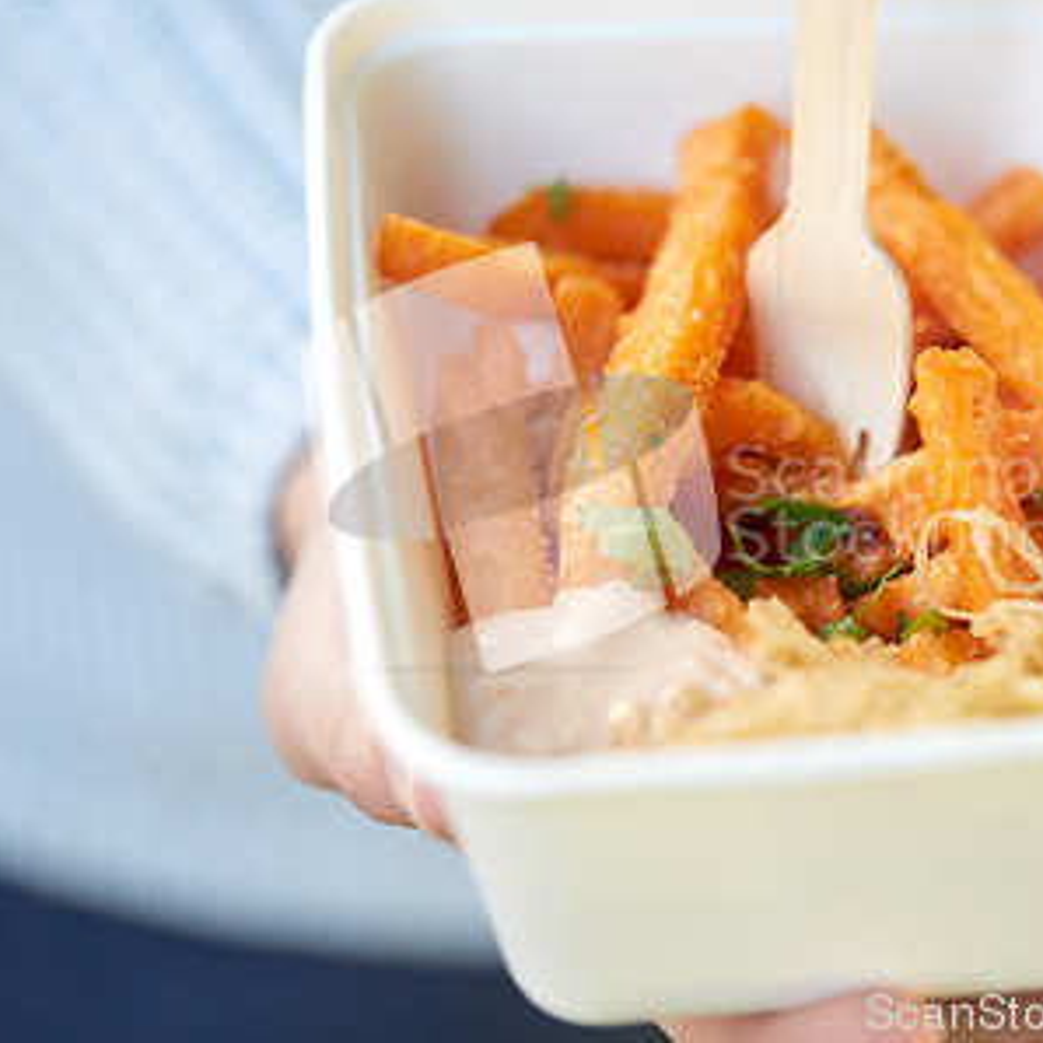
So how far away from us is the sweet potato fry at (677, 313) in this picture? Tell me briefly.
That's 26.1 cm.
Tell me how far into the scene the creamy sauce sits, measured from the camera. Tell me briefly.
Close to 22.6 cm.
Report the depth value at the surface at (232, 169). Tell me briefly.
It's 32.1 cm away.
